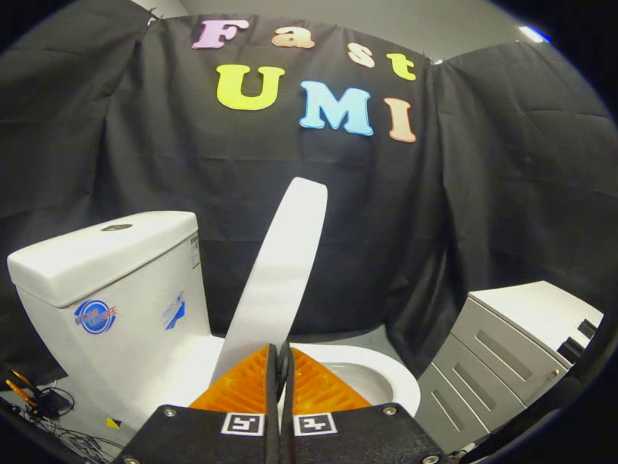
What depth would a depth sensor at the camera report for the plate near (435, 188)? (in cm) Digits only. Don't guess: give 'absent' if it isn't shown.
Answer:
absent
Where in the image can you see a white toilet? Don't guess: give 'absent' if it isn't shown.
Answer:
(126, 326)
